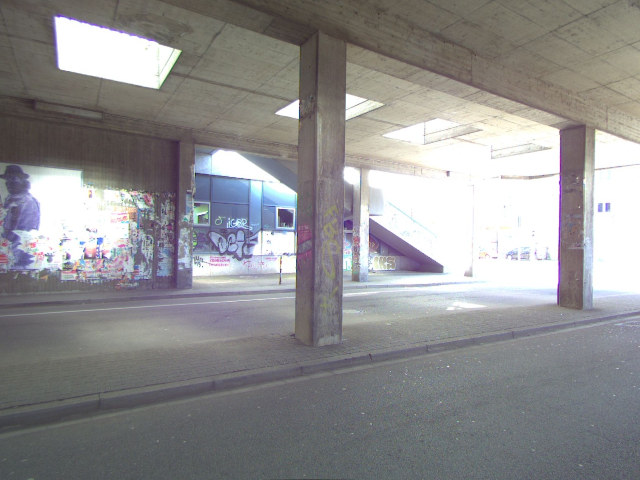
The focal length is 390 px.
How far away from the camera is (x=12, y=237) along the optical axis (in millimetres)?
10110

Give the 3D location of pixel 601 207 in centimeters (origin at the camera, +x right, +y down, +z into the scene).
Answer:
(3304, -373, 4682)

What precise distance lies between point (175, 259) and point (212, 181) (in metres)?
5.20

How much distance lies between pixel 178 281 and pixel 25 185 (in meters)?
4.66

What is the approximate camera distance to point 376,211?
17255mm

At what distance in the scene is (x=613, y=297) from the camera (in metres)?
10.8

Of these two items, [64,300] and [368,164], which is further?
[368,164]

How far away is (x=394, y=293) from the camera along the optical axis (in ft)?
39.1

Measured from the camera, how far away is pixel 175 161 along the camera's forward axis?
12.1 m

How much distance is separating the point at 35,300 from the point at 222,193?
847 centimetres

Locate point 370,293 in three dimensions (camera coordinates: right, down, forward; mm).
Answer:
(1480, 1526, 11604)

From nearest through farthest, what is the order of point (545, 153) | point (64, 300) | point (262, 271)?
point (64, 300), point (545, 153), point (262, 271)

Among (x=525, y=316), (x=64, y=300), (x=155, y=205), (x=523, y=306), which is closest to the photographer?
(x=525, y=316)

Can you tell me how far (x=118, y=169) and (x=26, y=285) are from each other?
3.83 meters

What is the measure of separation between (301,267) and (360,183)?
438 inches

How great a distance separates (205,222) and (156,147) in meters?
4.77

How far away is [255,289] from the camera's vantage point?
12401 millimetres

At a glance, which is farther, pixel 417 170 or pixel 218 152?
pixel 417 170

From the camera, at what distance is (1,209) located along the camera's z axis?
999 cm

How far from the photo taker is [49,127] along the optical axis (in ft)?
34.5

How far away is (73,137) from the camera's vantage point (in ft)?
35.6

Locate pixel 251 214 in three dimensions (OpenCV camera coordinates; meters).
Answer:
(-3.02, -1.07, 17.33)

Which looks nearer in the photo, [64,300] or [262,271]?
[64,300]
